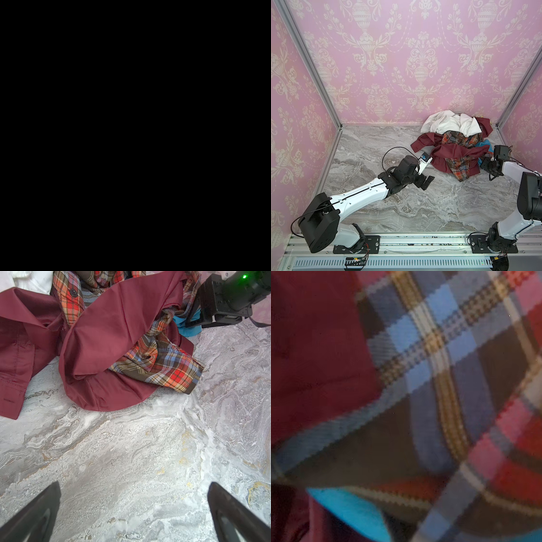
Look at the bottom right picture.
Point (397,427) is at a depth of 84 mm.
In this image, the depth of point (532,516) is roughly 63 mm.
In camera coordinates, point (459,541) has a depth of 72 mm.
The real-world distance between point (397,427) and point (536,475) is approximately 38 mm.
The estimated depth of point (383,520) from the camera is 97 mm.
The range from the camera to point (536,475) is 58 mm.
